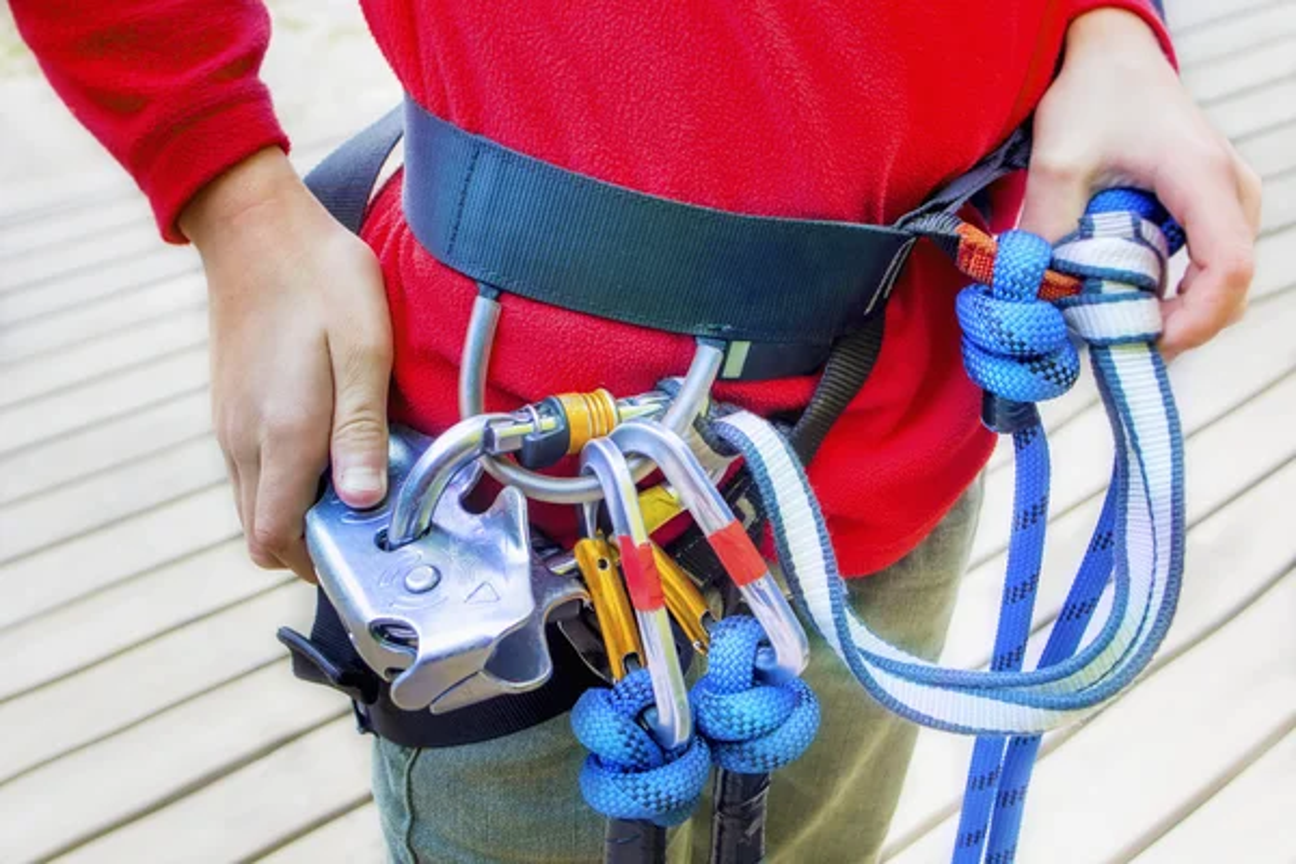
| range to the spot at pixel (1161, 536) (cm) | 68.0 |
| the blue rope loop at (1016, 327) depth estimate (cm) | 68.9 |
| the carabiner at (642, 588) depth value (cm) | 64.1 |
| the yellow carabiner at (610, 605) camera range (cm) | 68.5 |
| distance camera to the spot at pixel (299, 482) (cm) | 72.4 |
